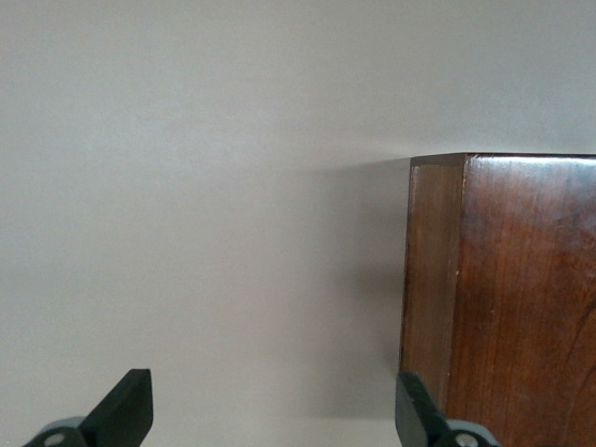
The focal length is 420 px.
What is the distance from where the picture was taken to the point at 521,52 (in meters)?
0.57

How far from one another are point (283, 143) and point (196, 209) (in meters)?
0.16

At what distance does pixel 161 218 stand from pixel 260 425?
0.36 metres

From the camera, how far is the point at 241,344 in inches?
25.12

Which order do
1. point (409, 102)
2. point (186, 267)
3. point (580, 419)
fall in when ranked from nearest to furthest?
1. point (580, 419)
2. point (409, 102)
3. point (186, 267)

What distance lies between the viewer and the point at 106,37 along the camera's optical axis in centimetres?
58.4

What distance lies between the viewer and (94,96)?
595 mm

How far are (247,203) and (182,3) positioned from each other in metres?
0.29

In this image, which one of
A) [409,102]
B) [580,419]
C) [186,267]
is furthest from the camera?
[186,267]

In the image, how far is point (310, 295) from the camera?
62.5 cm

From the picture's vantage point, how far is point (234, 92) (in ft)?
1.93

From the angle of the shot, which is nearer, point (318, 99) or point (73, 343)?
point (318, 99)

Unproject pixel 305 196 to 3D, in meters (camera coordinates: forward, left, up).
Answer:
(0.606, -0.011, 0.039)

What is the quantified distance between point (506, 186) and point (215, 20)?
43.7 cm

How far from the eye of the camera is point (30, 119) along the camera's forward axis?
1.973 ft

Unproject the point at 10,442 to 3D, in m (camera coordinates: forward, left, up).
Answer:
(0.670, 0.475, -0.361)

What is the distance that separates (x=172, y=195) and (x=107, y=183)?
98mm

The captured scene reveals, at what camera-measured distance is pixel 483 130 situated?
0.59 metres

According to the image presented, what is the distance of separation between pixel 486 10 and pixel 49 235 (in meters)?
0.70

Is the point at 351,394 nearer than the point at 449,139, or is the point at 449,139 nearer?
the point at 449,139

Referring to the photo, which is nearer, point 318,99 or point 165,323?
point 318,99

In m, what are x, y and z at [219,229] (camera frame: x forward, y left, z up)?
(0.616, 0.116, -0.009)

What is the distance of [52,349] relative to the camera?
64.7cm
